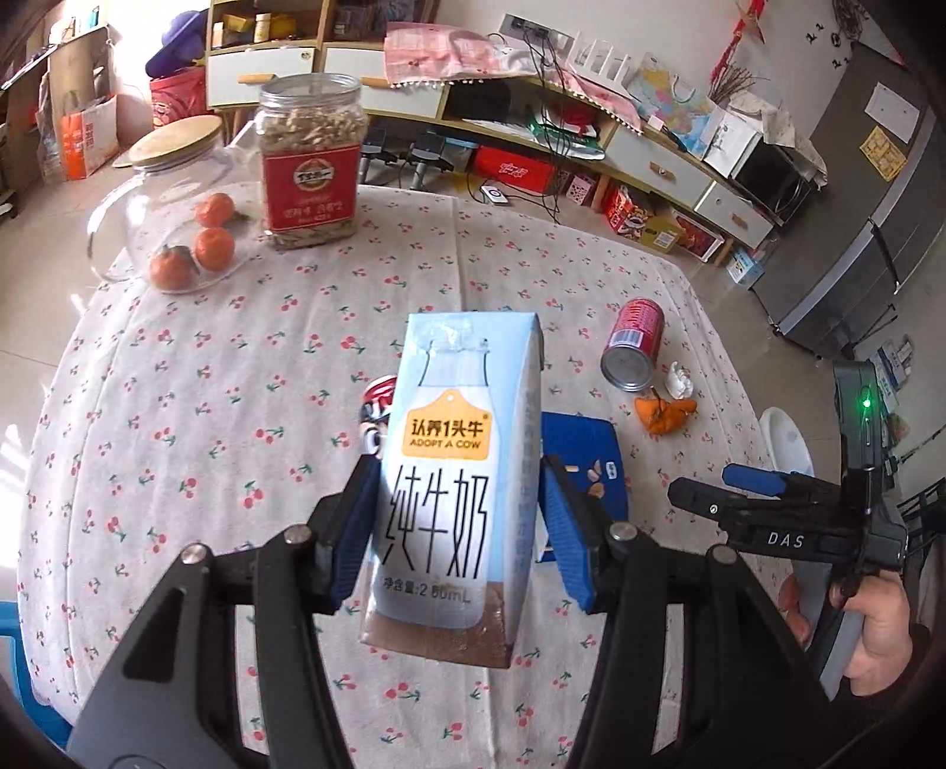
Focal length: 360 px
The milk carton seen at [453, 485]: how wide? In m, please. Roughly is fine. roughly 0.05 meters
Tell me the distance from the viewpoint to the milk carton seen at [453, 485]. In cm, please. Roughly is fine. roughly 10 centimeters
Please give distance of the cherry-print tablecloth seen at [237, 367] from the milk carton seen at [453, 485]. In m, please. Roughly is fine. roughly 0.20 meters
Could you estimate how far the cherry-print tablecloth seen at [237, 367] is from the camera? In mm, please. roughly 225 millimeters
